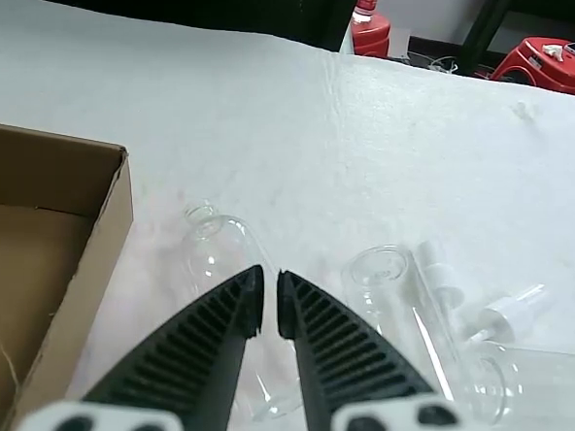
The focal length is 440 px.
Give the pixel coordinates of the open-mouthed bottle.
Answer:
[381, 274]

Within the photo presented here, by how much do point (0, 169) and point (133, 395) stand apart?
187 millimetres

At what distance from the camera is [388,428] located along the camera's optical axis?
2.80 inches

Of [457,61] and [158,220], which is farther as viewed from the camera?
[457,61]

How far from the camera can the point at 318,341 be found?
0.104m

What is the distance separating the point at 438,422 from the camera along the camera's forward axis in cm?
7.2

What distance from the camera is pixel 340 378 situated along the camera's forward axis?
0.297ft

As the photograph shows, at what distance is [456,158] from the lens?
1.144 ft

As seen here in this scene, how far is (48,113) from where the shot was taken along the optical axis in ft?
0.990

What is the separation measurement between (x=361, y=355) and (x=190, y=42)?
369 millimetres

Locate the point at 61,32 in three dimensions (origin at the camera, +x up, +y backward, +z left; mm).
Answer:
(152, -372, 188)

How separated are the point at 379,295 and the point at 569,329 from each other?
11.5 centimetres

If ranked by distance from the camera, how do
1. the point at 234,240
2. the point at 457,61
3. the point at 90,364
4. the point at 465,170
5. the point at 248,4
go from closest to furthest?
the point at 90,364 < the point at 234,240 < the point at 465,170 < the point at 248,4 < the point at 457,61

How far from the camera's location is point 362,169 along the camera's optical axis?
0.319m

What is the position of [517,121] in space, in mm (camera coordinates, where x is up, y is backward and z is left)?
(87, -406, -214)

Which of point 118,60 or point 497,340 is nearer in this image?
point 497,340

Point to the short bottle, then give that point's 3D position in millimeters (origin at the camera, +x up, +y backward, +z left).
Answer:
(219,246), at (-17, -249, 38)

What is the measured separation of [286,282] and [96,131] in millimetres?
222

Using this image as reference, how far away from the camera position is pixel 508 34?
1.655 metres
